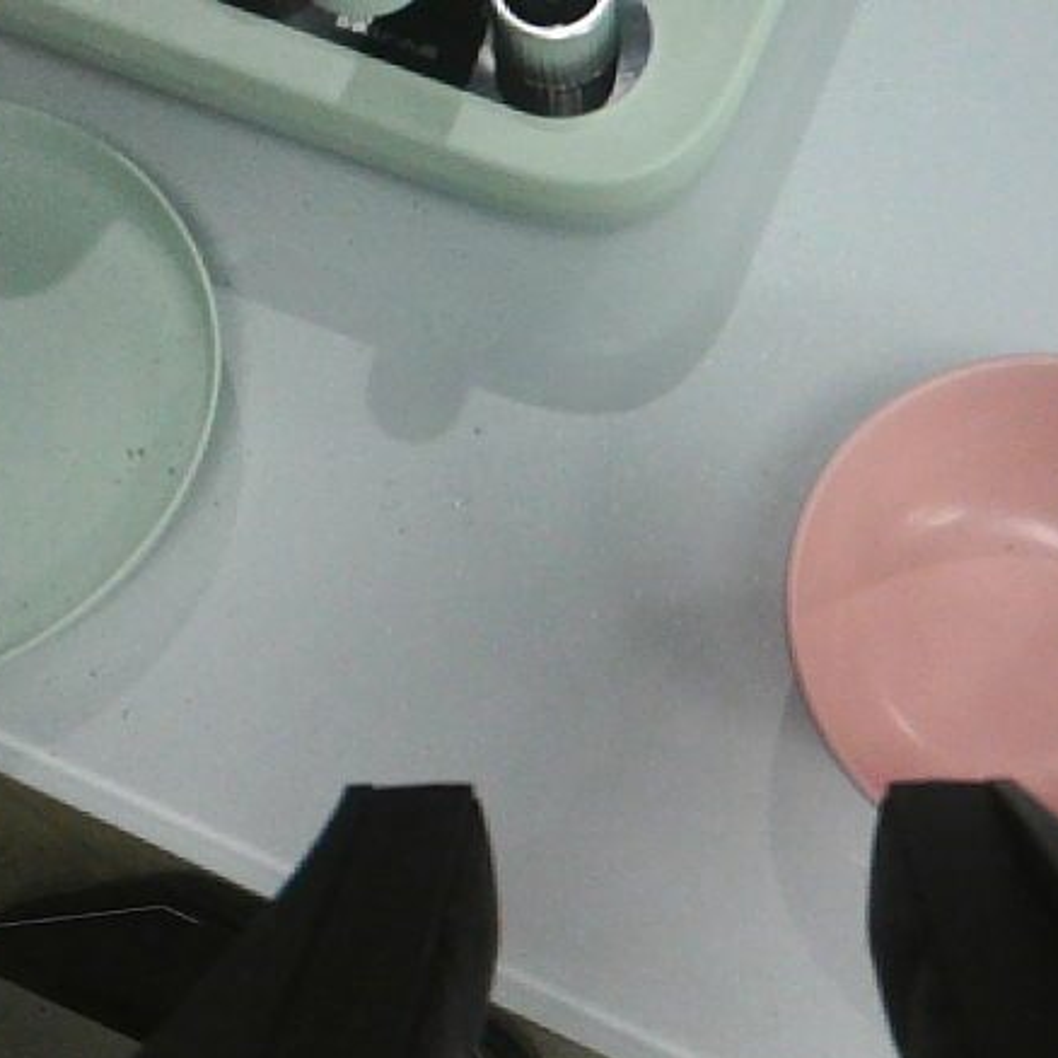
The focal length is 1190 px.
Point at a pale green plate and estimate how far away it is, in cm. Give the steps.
Location: (51, 312)
Edge pixels: (54, 119), (54, 626)
Size in the image = 626 − 119 = 507 px
True size ≈ 15.4 cm
Depth = focal length × true size ÷ size in the image = 1190 × 15.4 ÷ 507 = 36.1 cm
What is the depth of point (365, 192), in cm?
38.2
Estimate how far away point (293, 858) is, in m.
0.328
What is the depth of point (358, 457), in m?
0.358
